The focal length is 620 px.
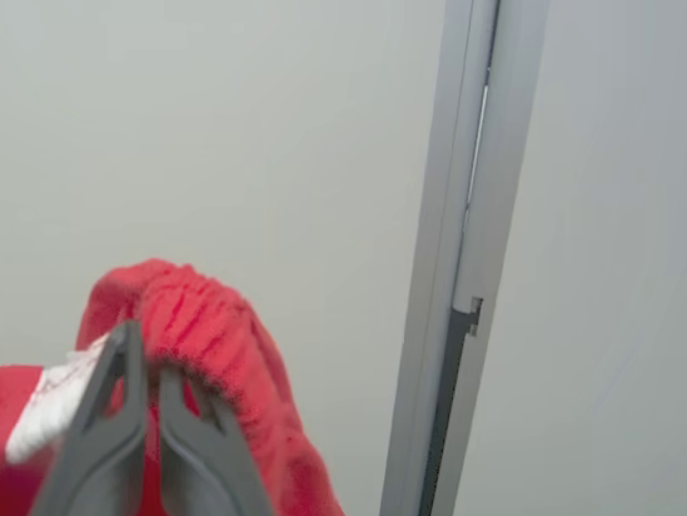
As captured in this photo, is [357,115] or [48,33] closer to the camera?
[357,115]

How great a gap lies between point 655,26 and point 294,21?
0.887 ft

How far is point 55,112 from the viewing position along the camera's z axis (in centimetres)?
65.8

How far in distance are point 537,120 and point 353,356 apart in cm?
24.9

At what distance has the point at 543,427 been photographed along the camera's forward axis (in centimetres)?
57.5

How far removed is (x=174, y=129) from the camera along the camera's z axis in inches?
24.57

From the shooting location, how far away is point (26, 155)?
26.68 inches

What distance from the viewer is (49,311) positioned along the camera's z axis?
702mm

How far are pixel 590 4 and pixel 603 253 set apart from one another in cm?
18.5

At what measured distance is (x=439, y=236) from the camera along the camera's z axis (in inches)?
22.69

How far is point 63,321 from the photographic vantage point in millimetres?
694

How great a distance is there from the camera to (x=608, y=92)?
53.2 centimetres

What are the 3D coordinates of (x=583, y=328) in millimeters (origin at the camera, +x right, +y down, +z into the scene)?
(185, 58, 555)

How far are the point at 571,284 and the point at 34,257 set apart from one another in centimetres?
56.9

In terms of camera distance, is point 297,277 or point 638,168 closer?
point 638,168

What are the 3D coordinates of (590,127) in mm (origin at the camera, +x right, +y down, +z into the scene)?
(178, -97, 538)

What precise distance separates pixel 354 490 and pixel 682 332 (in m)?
0.307

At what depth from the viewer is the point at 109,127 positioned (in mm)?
644

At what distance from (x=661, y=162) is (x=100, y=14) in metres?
0.523

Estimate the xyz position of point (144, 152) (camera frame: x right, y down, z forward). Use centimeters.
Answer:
(-20.8, -11.6, 63.5)
